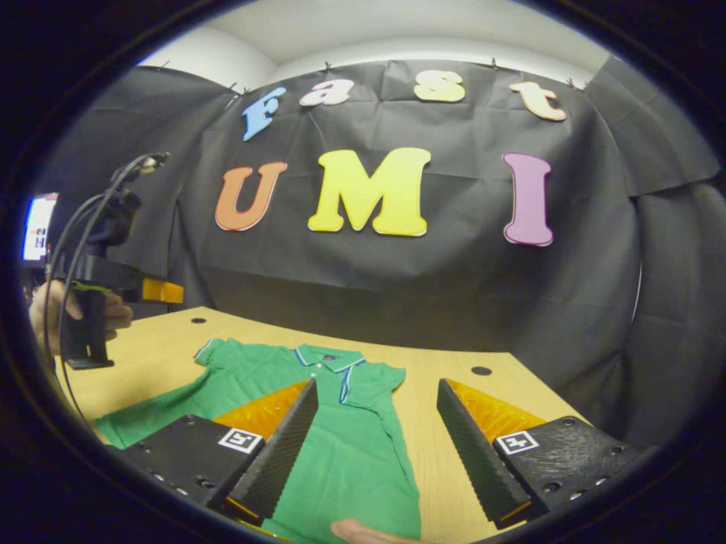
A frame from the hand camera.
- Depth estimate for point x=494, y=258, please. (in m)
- 0.578 m.
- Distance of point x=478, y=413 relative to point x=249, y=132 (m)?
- 1.277 m.
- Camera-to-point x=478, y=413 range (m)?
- 0.089 m.
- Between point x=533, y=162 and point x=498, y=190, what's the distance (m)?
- 0.183 m.
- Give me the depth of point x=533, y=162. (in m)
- 0.527 m.
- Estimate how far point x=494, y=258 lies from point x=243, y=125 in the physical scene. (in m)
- 1.262 m.
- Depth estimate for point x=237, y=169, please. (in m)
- 0.831 m.
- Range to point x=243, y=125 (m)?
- 0.871 m.
